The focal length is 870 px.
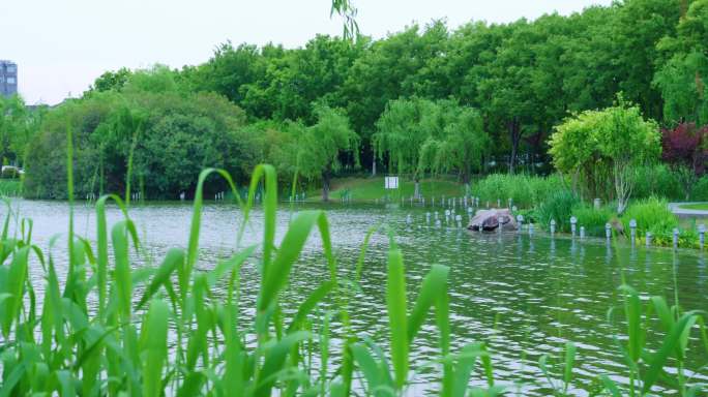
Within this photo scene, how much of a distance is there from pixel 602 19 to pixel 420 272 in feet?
130

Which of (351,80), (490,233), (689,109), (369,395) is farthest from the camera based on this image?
(351,80)

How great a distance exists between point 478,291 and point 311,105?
185 ft

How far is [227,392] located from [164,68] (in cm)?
7877

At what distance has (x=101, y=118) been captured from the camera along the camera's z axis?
6444 centimetres

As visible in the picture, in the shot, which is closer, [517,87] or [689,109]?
[689,109]

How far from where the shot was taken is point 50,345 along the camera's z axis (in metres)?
2.89

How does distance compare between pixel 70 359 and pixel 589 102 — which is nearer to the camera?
pixel 70 359

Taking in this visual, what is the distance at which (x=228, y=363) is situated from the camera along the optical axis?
2.13 m

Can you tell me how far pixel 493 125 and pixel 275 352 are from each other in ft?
194

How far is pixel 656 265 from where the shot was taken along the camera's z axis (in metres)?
19.8

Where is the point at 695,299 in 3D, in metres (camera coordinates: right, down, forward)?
(5.84, 1.73, 14.91)

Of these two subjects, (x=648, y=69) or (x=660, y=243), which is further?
(x=648, y=69)

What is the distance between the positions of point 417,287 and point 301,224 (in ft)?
49.2

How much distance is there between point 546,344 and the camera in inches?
446

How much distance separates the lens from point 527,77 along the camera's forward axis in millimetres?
55906

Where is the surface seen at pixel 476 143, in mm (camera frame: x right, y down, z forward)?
(7470, -3372, 53000)

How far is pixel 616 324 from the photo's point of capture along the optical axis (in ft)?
42.0

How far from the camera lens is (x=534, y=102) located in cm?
5525

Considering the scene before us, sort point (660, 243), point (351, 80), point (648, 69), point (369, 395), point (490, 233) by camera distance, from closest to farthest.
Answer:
point (369, 395)
point (660, 243)
point (490, 233)
point (648, 69)
point (351, 80)

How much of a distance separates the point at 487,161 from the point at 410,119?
718cm

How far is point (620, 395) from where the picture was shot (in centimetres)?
347

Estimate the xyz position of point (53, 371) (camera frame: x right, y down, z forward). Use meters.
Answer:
(-0.91, 0.53, 2.64)
